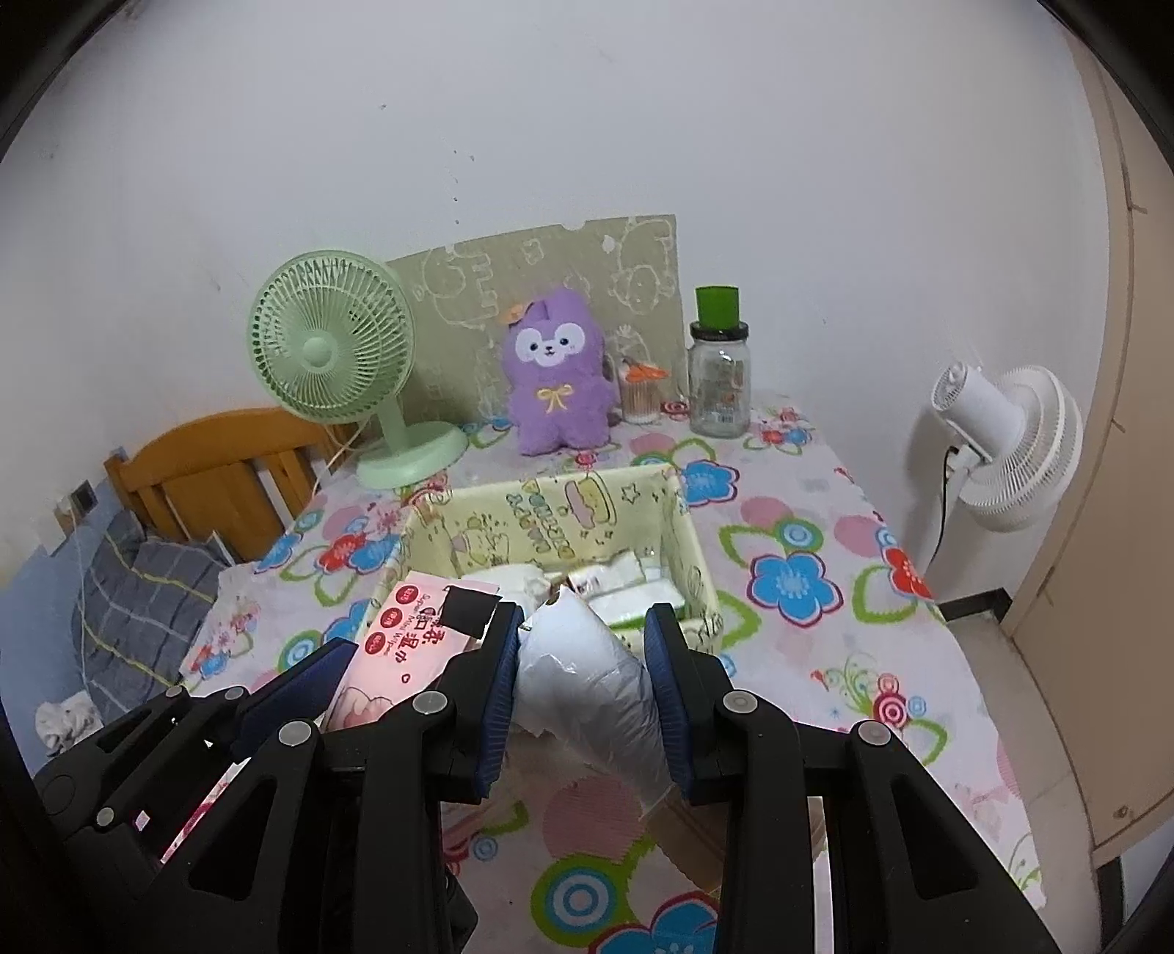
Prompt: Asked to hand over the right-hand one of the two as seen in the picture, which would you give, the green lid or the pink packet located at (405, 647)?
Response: the green lid

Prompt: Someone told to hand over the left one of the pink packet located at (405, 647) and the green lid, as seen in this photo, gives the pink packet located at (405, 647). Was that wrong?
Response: no

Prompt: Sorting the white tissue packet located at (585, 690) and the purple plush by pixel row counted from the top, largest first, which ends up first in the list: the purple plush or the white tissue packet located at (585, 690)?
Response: the white tissue packet

